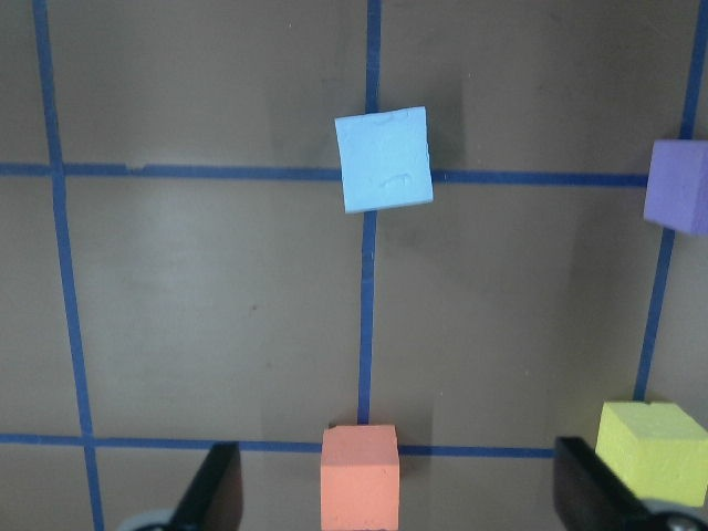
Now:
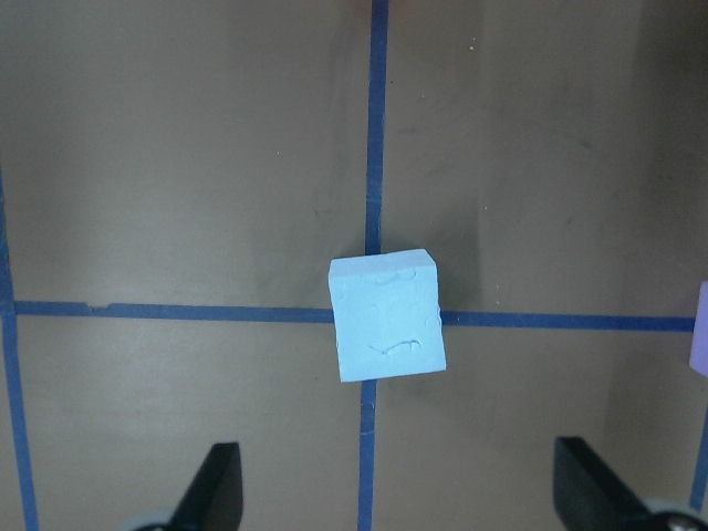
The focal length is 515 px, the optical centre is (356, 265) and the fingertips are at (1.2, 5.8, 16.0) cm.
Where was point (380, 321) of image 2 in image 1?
[378, 157]
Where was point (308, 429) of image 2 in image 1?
[316, 277]
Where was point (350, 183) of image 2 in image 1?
[352, 53]
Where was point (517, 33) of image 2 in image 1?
out of view
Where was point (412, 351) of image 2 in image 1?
[405, 184]
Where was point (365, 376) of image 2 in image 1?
[366, 207]
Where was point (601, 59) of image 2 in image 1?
out of view
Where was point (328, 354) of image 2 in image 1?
[334, 209]
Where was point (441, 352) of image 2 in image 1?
[429, 185]
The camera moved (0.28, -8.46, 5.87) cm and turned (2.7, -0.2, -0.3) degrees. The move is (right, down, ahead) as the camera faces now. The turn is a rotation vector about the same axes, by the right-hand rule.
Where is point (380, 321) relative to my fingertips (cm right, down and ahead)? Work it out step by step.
Match in image 1: (378, 157)
Lens distortion: small
Without the rotation = (378, 157) rotated by (-2.7, 0.2, 0.3) degrees = (380, 182)
Parallax in y = 182 - 321 = -139 px
Pixels from centre = 182 - 265 = -83 px
Depth = (focal length * move down - pixels from centre * move ahead) / parallax = (515 * (-8.46) - (-83) * 5.87) / (-139) = (-4356.9 - (-487.21)) / (-139) = -3869.69 / (-139) = 27.8 cm
Right of the camera = (x - centre x) * depth / focal length = (380 - 356) * 27.8 / 515 = 1.3 cm
Down from the camera = (y - centre y) * depth / focal length = (321 - 265) * 27.8 / 515 = 3.0 cm
From the fingertips = (right, down, depth) - fingertips = (1.3, 3.0, 27.8) - (1.2, 5.8, 16.0) = (0.1, -2.8, 11.8) cm
Is that point where the fingertips would close? no
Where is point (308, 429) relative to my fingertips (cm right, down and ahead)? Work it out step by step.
Match in image 1: (316, 277)
Lens distortion: small
Without the rotation = (316, 277) rotated by (-2.7, 0.2, 0.3) degrees = (318, 301)
Parallax in y = 301 - 429 = -128 px
Pixels from centre = 301 - 265 = 36 px
Depth = (focal length * move down - pixels from centre * move ahead) / parallax = (515 * (-8.46) - 36 * 5.87) / (-128) = (-4356.9 - 211.32) / (-128) = -4568.22 / (-128) = 35.7 cm
Right of the camera = (x - centre x) * depth / focal length = (308 - 356) * 35.7 / 515 = -3.3 cm
Down from the camera = (y - centre y) * depth / focal length = (429 - 265) * 35.7 / 515 = 11.4 cm
From the fingertips = (right, down, depth) - fingertips = (-3.3, 11.4, 35.7) - (1.2, 5.8, 16.0) = (-4.5, 5.6, 19.7) cm
Is that point where the fingertips would close? no
